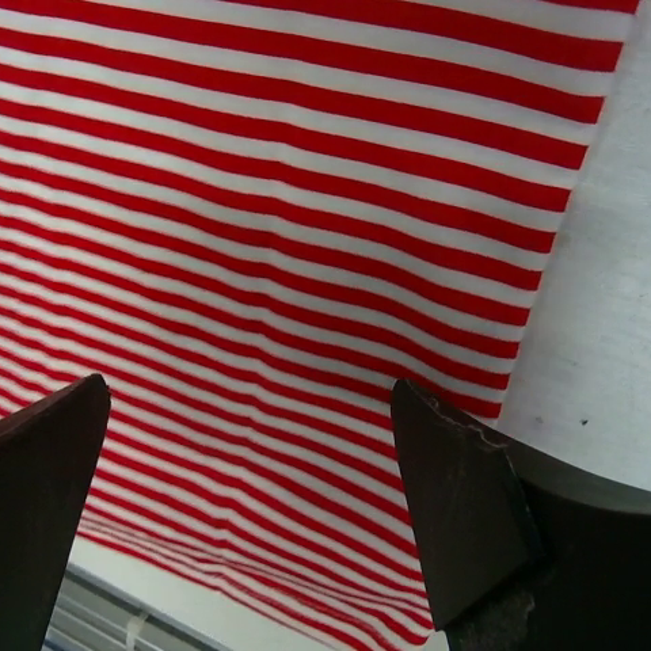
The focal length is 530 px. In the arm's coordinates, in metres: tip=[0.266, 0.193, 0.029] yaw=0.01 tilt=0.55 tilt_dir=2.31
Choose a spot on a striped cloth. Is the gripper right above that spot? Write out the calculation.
Striped cloth: at (257, 210)
Where the gripper would land: (274, 359)
Offset right in the picture ~ -0.005 m
Offset up in the picture ~ 0.047 m
Picture right, in the arm's axes = (cos(yaw), sin(yaw)) = (cos(0.01), sin(0.01)) = (1.000, 0.010)
Picture up, in the arm's axes = (-sin(yaw), cos(yaw)) = (-0.010, 1.000)
Move = offset right * picture right + offset up * picture up = -0.005 * (1.000, 0.010) + 0.047 * (-0.010, 1.000) = (-0.005, 0.047) m
Target = tip + move = (0.266, 0.193) + (-0.005, 0.047) = (0.261, 0.240) m
Distance to move = sqrt((-0.005)**2 + 0.047**2) = 0.047 m
Lined up (within 0.02 m)? 0.047 >= 0.02, so no
